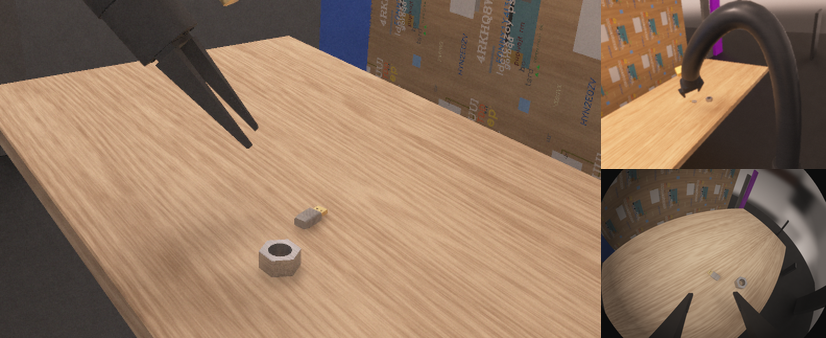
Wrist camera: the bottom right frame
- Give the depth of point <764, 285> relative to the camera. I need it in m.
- 0.216 m.
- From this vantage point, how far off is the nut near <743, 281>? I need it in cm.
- 20.6 cm.
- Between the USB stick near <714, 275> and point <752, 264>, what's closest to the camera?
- The USB stick near <714, 275>.
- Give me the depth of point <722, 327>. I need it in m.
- 0.130 m.
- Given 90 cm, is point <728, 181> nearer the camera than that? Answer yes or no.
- Yes.
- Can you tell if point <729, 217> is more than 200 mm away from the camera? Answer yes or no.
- Yes.
